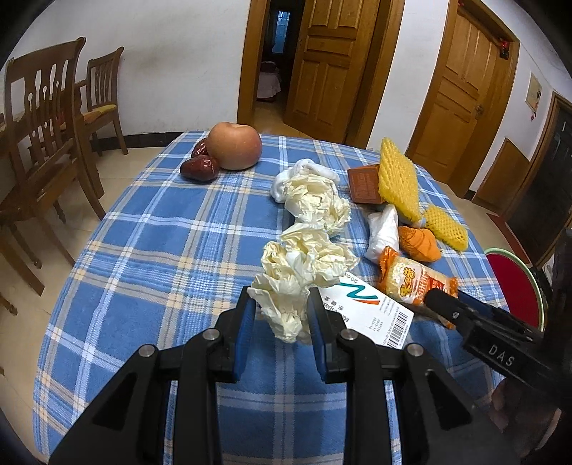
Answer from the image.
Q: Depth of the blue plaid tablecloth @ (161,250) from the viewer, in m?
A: About 0.182m from the camera.
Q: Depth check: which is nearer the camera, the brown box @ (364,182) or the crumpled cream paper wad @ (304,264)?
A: The nearer one is the crumpled cream paper wad.
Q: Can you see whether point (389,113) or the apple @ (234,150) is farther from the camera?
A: Point (389,113).
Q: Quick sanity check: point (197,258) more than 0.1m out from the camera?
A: Yes
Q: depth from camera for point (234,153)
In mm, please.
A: Roughly 260mm.
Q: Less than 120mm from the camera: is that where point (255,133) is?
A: No
